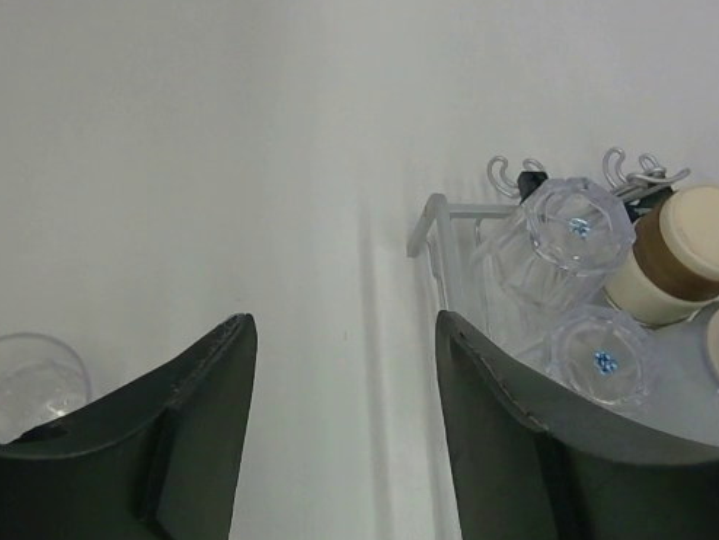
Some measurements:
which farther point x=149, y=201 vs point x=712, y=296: Point x=149, y=201
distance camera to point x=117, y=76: 515 millimetres
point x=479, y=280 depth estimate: 463 millimetres
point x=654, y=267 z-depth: 370 millimetres
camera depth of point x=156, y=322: 419 millimetres
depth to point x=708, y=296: 363 millimetres
